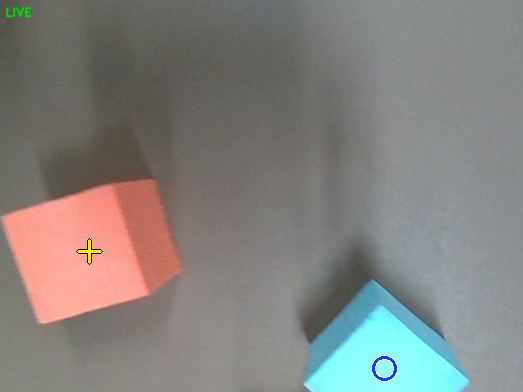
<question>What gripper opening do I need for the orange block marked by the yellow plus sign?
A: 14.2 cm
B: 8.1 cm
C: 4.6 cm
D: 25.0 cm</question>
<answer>B: 8.1 cm</answer>
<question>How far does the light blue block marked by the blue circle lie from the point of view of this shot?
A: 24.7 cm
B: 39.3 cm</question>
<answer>A: 24.7 cm</answer>
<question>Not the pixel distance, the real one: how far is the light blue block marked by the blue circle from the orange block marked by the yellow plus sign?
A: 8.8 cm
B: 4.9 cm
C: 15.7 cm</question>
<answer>C: 15.7 cm</answer>
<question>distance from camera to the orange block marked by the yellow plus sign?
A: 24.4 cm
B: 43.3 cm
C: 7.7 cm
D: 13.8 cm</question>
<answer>A: 24.4 cm</answer>
